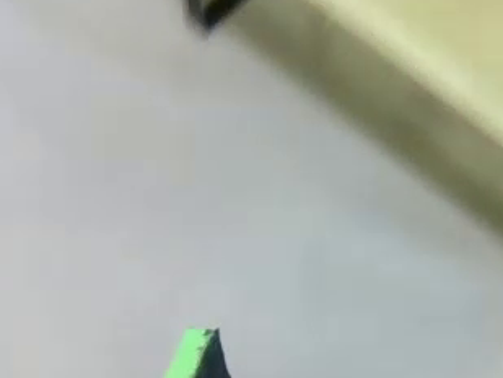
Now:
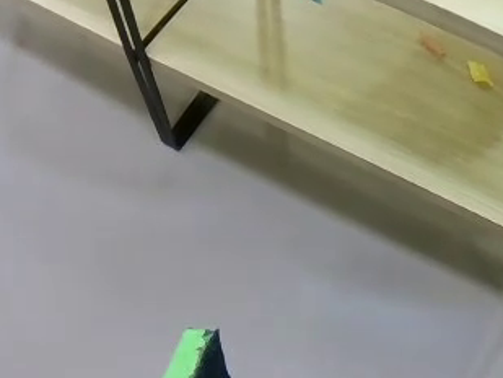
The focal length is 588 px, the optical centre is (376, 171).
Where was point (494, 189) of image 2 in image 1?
out of view
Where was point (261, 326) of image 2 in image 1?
[265, 249]
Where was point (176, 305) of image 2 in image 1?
[172, 209]
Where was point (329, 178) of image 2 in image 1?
[370, 96]
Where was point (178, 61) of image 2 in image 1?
out of view
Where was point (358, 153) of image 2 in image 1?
[430, 72]
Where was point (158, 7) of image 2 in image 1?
out of view
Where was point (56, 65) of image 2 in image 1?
out of view
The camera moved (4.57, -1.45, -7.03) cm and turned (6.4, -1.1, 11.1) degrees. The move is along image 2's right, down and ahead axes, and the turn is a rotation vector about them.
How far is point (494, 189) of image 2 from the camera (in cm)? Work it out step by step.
Same point in image 1: out of view, so can't triangulate
Estimated depth ≈ 44.3 cm
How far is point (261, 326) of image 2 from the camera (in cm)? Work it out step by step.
Same point in image 1: (265, 249)
Lens distortion: too large to triangulate
Estimated depth ≈ 53.5 cm
